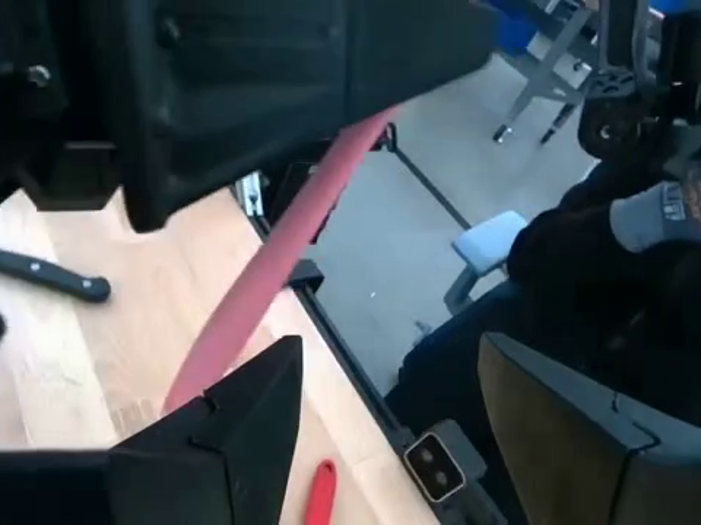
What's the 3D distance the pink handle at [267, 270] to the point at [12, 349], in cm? About 30.0 cm apart.
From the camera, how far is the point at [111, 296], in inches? 14.8 in from the camera.
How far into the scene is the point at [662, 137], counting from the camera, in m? 0.439 m, roughly.
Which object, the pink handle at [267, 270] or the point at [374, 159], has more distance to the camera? The point at [374, 159] is deeper.
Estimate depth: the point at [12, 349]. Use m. Close to 0.319 m.
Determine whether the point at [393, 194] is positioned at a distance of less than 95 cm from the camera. No
